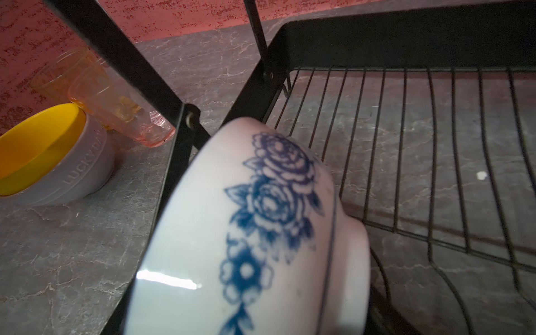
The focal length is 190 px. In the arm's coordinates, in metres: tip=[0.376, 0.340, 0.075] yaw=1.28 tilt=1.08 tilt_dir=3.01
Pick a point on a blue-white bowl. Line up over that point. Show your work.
Blue-white bowl: pixel (246, 232)
Spot straight below the gripper: (262, 270)
Error right in the image ≈ 0.011 m (measured in the arm's xy plane; from this camera angle, the point appears left of the landing spot)
Error up in the image ≈ 0.003 m
Image right, in the arm's axes = (cos(yaw), sin(yaw)) = (cos(1.28), sin(1.28)) = (0.287, 0.958)
Image up, in the arm's axes = (-sin(yaw), cos(yaw)) = (-0.958, 0.287)
Move = error right * image right + error up * image up = 0.011 * (0.287, 0.958) + 0.003 * (-0.958, 0.287) = (0.000, 0.011) m
New position = tip + move = (0.376, 0.340) + (0.000, 0.011) = (0.376, 0.351) m
Length of the move = sqrt(0.000^2 + 0.011^2) = 0.011 m
Already lined up (within 0.02 m)? 0.011 < 0.02, so yes
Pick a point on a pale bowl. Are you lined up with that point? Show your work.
Pale bowl: pixel (84, 174)
Spot straight below the gripper: (262, 270)
Error right in the image ≈ -0.209 m
Error up in the image ≈ 0.097 m
Image right, in the arm's axes = (cos(yaw), sin(yaw)) = (cos(1.28), sin(1.28)) = (0.287, 0.958)
Image up, in the arm's axes = (-sin(yaw), cos(yaw)) = (-0.958, 0.287)
Move = error right * image right + error up * image up = -0.209 * (0.287, 0.958) + 0.097 * (-0.958, 0.287) = (-0.153, -0.172) m
New position = tip + move = (0.376, 0.340) + (-0.153, -0.172) = (0.223, 0.168) m
Length of the move = sqrt((-0.153)^2 + (-0.172)^2) = 0.230 m
Lined up (within 0.02 m)? 0.230 >= 0.02, so no
